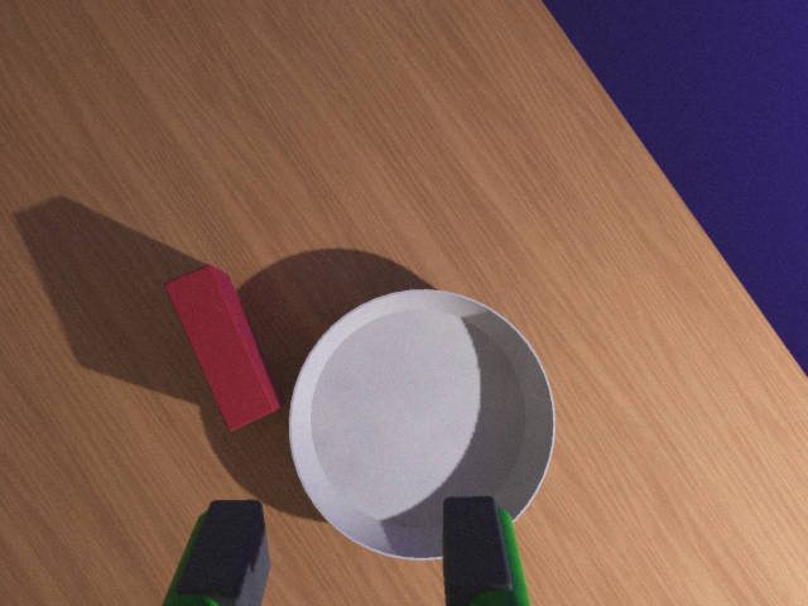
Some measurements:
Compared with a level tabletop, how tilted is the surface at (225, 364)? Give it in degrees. 0°
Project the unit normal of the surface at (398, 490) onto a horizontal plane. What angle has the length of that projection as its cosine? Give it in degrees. 90°
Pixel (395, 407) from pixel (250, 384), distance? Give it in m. 0.087 meters
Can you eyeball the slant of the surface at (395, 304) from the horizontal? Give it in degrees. 69°
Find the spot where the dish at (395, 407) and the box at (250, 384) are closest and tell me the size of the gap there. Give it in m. 0.006 meters
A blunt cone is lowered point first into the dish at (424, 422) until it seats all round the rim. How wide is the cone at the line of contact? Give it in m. 0.139 meters
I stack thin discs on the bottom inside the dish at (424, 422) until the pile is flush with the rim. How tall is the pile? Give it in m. 0.026 meters
